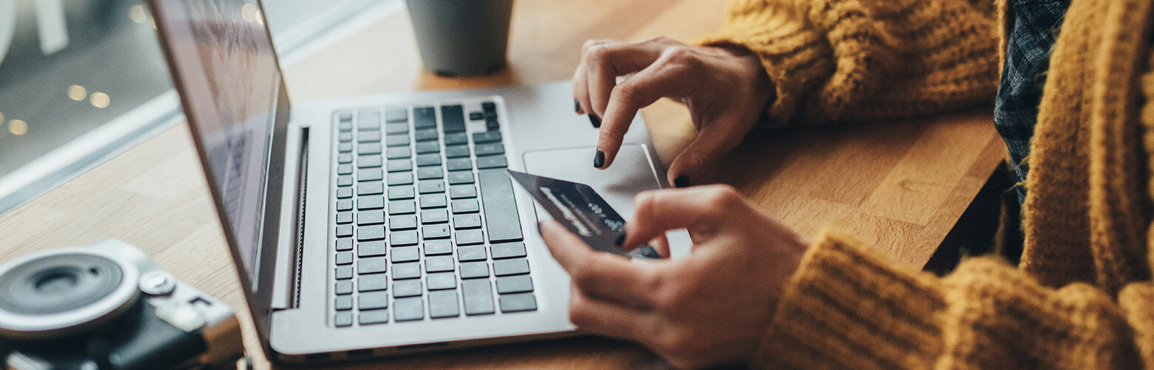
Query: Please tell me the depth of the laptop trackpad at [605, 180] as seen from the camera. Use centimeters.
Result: 54.6 cm from the camera.
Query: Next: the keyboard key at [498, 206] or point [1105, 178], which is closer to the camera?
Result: Point [1105, 178] sits closer.
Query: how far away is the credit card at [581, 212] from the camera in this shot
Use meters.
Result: Maybe 0.493 m.
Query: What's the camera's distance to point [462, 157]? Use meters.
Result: Maybe 0.562 m.
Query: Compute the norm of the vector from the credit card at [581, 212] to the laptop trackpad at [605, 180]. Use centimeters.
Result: ~5.7 cm
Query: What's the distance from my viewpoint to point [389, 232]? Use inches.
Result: Point [389, 232] sits about 19.2 in away.
